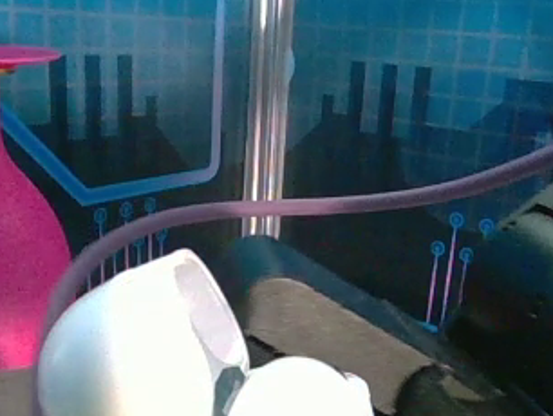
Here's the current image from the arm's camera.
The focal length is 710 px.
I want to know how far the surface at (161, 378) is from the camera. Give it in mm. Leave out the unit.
65
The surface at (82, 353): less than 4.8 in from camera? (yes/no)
Yes.
